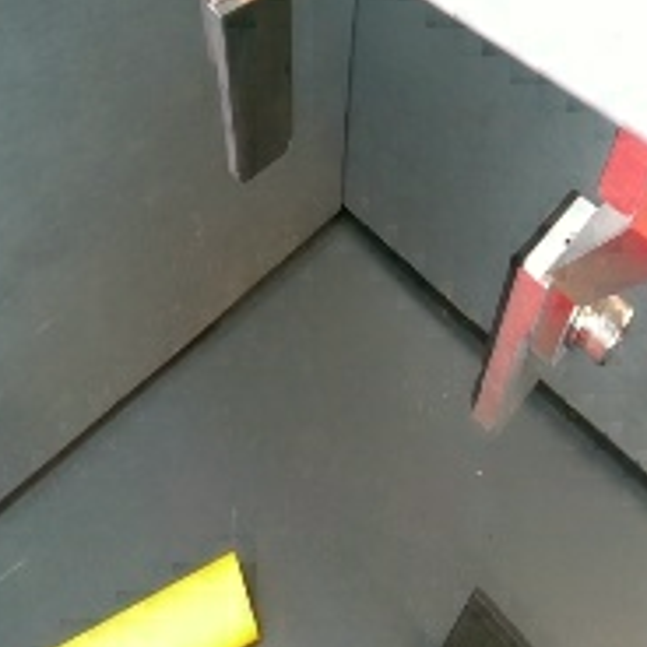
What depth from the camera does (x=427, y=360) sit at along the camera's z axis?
0.35 meters

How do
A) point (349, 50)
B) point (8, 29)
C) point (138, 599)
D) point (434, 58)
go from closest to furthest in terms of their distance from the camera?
point (138, 599), point (8, 29), point (434, 58), point (349, 50)

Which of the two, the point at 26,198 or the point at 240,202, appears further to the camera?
the point at 240,202

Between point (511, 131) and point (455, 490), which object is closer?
point (455, 490)

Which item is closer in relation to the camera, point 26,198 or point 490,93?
point 26,198

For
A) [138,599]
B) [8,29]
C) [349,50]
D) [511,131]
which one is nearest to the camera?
[138,599]

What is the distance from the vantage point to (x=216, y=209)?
0.36m

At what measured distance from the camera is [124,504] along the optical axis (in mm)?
305

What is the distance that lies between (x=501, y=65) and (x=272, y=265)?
0.18 metres

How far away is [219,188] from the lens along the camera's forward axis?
14.27 inches

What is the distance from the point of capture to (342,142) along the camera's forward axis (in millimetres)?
411

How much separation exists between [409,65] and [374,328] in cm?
14.2

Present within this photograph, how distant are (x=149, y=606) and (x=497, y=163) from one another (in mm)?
281

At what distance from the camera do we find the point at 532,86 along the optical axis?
1.137 ft

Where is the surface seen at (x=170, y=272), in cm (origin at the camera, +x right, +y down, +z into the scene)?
(-9.5, -2.3, 34.6)

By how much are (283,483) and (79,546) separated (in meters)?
0.11

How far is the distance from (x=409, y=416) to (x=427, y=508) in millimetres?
46

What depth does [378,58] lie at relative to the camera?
40.4 cm

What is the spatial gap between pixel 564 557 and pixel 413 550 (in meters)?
0.08

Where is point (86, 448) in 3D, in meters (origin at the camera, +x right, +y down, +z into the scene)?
(-0.140, 0.055, 0.323)

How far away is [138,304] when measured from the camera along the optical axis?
1.103 ft

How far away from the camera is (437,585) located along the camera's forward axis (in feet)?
0.92

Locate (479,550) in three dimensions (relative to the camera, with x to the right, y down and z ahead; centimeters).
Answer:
(8.4, 9.2, 29.0)
